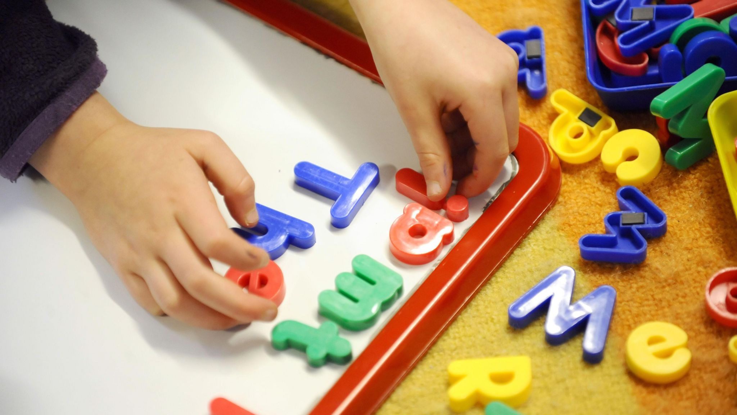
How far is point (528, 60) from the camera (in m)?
0.816
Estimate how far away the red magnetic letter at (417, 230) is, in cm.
74.6
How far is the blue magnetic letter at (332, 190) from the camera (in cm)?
76.5
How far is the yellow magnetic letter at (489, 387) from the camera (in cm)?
70.6
